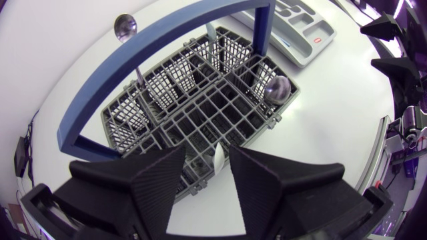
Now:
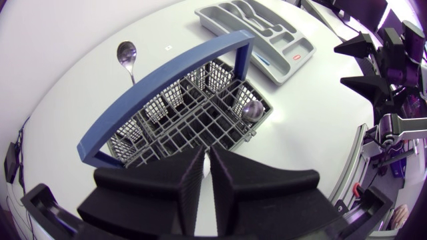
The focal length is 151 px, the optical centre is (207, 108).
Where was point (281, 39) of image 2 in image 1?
[300, 21]
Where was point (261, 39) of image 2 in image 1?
[280, 19]
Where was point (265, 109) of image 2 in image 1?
[292, 89]
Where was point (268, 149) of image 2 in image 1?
[290, 138]
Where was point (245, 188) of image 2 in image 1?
on the gripper
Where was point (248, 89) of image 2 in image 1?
[270, 66]
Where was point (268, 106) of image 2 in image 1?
[294, 86]
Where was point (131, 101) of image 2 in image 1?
[110, 68]
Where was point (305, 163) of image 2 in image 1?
[329, 155]
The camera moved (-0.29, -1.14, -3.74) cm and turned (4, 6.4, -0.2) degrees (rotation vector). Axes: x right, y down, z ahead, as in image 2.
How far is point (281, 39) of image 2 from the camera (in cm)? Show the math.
In image 1: (300, 21)
Lens distortion: too large to triangulate
Depth ≈ 43.5 cm
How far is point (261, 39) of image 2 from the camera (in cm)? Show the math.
In image 1: (280, 19)
Lens distortion: too large to triangulate
Depth ≈ 38.7 cm
